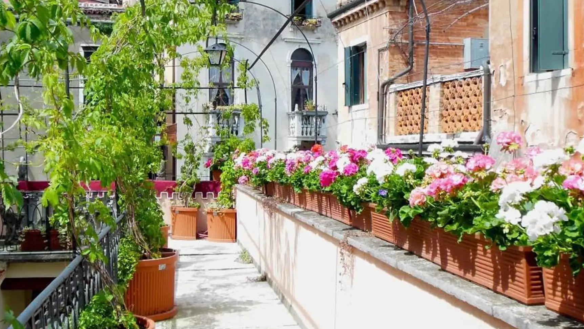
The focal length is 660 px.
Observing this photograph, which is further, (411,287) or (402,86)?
(402,86)

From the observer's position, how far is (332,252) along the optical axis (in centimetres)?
576

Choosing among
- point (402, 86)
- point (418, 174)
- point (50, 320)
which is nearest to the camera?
point (50, 320)

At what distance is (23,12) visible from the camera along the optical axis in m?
2.12

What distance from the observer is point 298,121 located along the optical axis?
27996 millimetres

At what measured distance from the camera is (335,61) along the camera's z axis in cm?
2954

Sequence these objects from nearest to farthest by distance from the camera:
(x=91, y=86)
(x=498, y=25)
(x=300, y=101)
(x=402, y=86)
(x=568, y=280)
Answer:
(x=568, y=280) → (x=91, y=86) → (x=498, y=25) → (x=402, y=86) → (x=300, y=101)

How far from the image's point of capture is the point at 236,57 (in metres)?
28.6

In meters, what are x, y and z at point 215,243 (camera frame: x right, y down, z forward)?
(-1.77, 1.83, 15.28)

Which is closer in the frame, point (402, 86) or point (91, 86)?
point (91, 86)

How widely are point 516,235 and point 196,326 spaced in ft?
17.5

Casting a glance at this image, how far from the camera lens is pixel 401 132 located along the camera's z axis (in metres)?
16.4

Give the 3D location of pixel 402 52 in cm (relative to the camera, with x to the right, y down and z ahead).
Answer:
(279, -283, 1692)

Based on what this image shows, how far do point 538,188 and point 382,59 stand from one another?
49.3 ft

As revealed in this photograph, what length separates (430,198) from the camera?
3.53 meters

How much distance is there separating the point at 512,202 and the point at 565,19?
8897 mm

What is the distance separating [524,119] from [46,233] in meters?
8.45

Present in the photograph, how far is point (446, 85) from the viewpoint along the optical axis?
47.4 ft

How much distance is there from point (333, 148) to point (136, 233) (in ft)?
74.3

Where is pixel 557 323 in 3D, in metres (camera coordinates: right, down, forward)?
(0.98, 0.58, 2.49)

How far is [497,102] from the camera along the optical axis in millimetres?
12478

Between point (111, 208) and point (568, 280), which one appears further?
point (111, 208)

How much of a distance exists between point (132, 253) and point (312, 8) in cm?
2445
